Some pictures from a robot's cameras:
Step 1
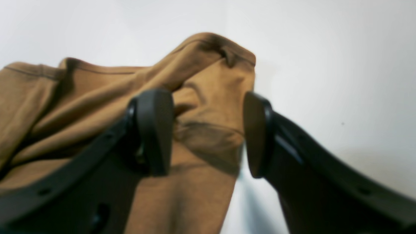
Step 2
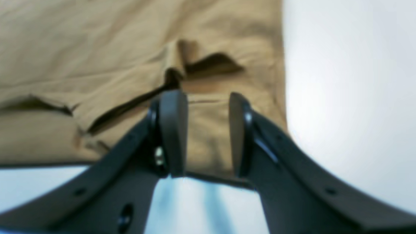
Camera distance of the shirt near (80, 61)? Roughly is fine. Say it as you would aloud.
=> twenty-four centimetres
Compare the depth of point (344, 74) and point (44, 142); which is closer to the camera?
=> point (344, 74)
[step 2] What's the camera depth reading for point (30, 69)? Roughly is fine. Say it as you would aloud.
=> twenty-six centimetres
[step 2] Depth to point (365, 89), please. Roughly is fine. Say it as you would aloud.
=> sixteen centimetres
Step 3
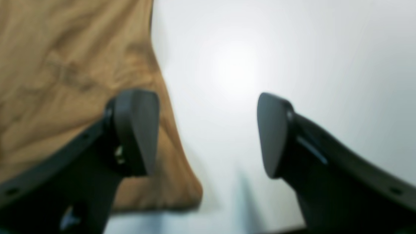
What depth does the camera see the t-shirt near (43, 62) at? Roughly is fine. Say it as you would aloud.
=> twenty-one centimetres
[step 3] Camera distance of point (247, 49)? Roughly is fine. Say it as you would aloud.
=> nineteen centimetres
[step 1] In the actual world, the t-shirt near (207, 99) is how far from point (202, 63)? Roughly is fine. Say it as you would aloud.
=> four centimetres
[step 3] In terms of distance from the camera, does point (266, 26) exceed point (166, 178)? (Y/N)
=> Y
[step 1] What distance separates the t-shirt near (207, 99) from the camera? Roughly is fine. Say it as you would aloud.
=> sixteen centimetres
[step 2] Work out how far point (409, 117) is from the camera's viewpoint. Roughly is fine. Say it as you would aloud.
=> fifteen centimetres
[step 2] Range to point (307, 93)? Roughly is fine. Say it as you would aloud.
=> seventeen centimetres
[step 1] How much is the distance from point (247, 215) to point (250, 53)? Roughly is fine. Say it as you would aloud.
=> thirteen centimetres
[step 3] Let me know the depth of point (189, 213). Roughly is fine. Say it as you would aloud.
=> sixteen centimetres
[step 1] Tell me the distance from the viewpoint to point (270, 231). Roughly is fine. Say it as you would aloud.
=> fourteen centimetres
